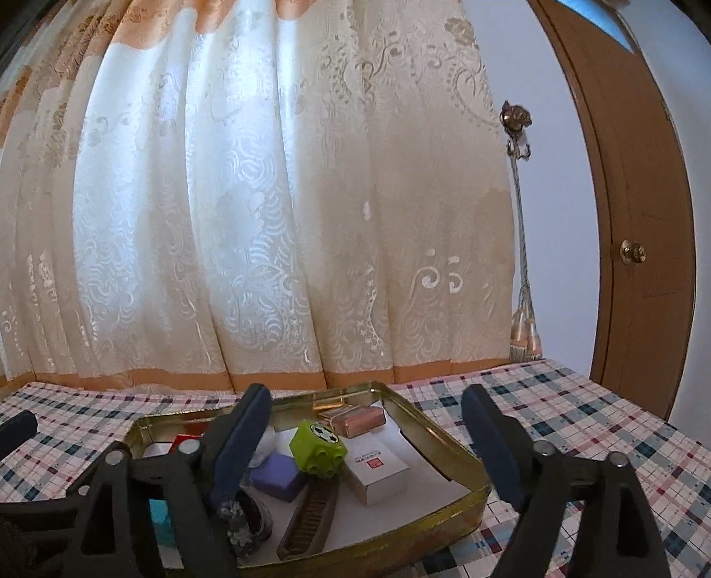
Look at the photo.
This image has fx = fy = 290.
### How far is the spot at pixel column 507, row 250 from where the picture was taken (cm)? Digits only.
40

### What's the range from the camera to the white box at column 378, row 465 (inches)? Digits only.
8

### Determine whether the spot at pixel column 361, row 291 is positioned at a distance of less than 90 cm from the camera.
Yes.

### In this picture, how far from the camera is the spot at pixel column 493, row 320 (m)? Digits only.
0.42

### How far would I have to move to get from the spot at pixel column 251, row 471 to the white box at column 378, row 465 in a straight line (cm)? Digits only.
11

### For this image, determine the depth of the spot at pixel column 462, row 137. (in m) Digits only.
0.36

